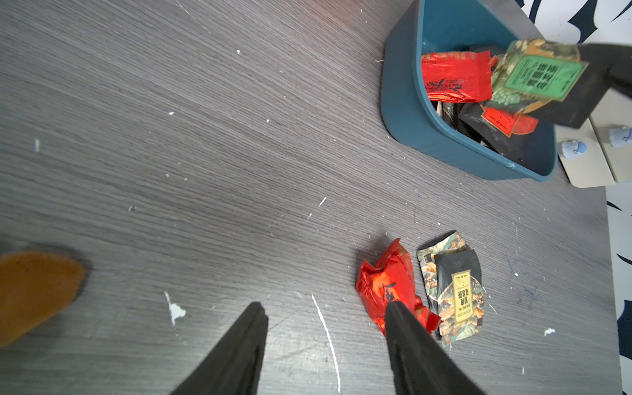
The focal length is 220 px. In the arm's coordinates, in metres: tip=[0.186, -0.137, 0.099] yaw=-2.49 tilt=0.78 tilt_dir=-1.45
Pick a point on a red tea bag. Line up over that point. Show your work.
Red tea bag: at (385, 284)
Spot straight below the gripper: (269, 280)
Gap right in the image ≈ 0.091 m
Gap up in the image ≈ -0.006 m
Image right, in the arm's axes = (cos(yaw), sin(yaw)) = (cos(-2.49), sin(-2.49)) = (-0.795, -0.606)
Image up, in the arm's axes = (-sin(yaw), cos(yaw)) = (0.606, -0.795)
Move = gap right × image right + gap up × image up = 0.091 × (-0.795, -0.606) + (-0.006) × (0.606, -0.795) = (-0.076, -0.050) m
New position = tip + move = (0.186, -0.137) + (-0.076, -0.050) = (0.110, -0.187) m
Distance to move = √((-0.076)² + (-0.050)²) = 0.091 m
Already lined up (within 0.02 m)? 0.091 ≥ 0.02, so no
